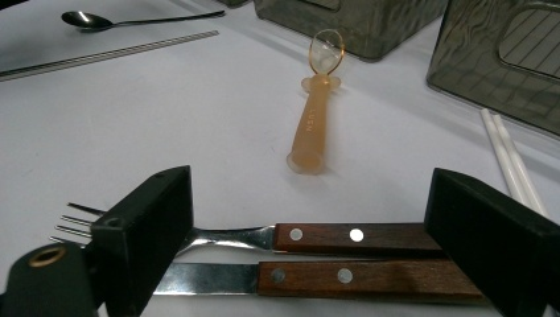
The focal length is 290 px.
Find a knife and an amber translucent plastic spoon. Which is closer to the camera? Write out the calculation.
Knife: at (416, 280), depth: about 11.1 cm
Amber translucent plastic spoon: at (305, 161), depth: about 15.8 cm
Depths: 11.1 < 15.8
Answer: knife
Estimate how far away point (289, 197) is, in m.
0.153
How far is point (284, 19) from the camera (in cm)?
26.6
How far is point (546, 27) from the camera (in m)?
0.145
